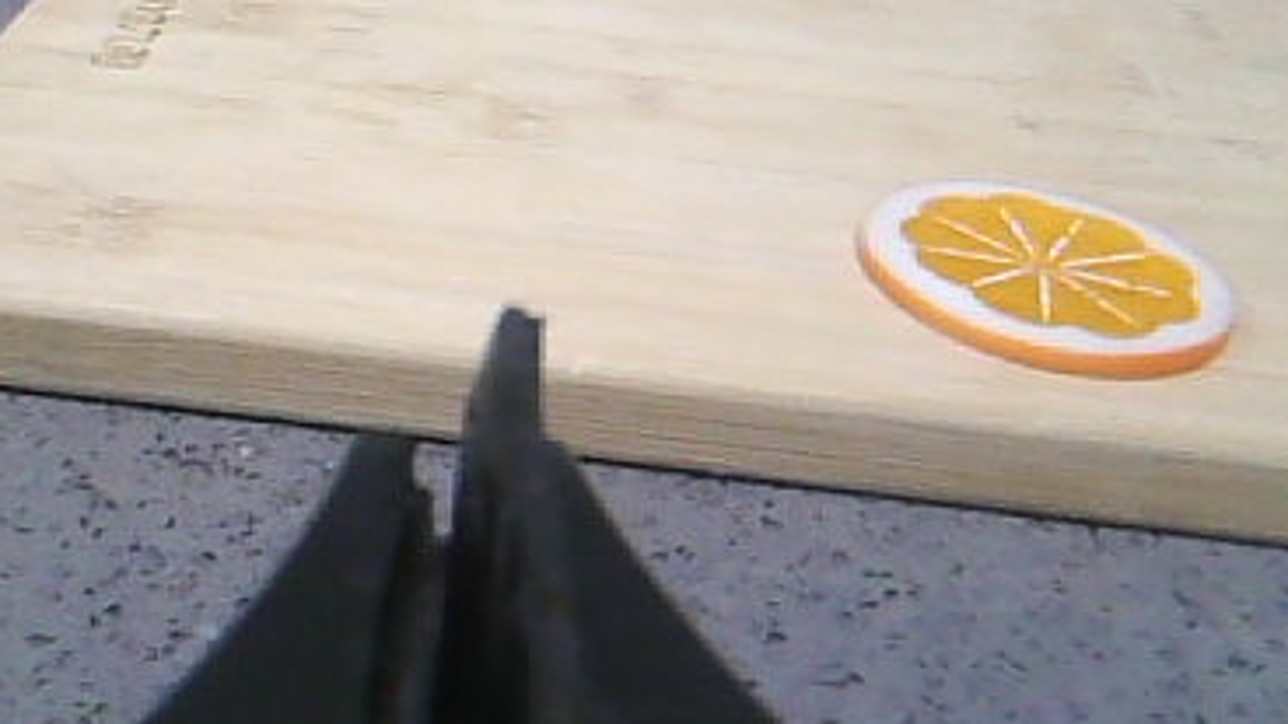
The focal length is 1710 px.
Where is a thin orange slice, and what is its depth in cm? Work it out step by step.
Position in the image: (1044, 281)
Edge pixels: (866, 220), (1225, 340)
Size in the image = sqrt((1225 - 866)**2 + (340 - 220)**2) = 379 px
True size ~ 5.8 cm
Depth = focal length * true size / size in the image = 1710 * 5.8 / 379 = 26.2 cm
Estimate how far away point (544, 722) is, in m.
0.084
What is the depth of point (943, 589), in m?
0.236
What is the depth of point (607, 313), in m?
0.266
